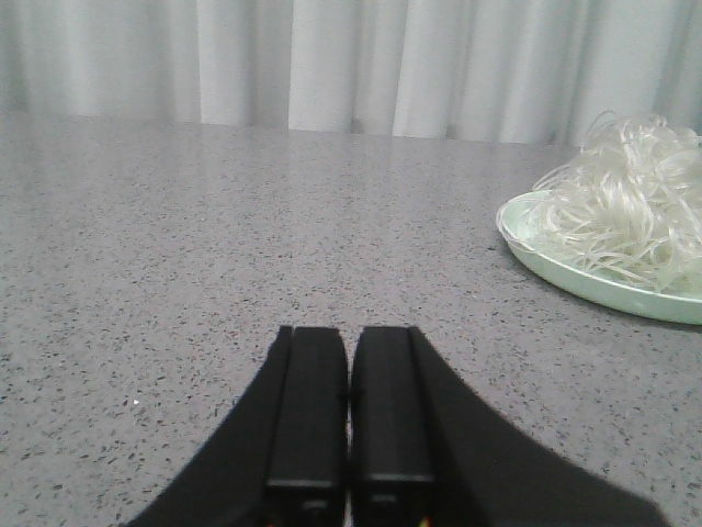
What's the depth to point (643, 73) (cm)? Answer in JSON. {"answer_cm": 65.4}
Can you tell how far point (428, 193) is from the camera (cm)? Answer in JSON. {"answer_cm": 48.8}
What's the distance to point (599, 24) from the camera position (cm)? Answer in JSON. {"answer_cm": 66.3}
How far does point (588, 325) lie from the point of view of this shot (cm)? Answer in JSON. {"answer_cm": 29.6}
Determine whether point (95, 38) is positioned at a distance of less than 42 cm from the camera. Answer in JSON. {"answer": false}
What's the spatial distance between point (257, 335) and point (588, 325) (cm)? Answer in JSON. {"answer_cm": 17.9}
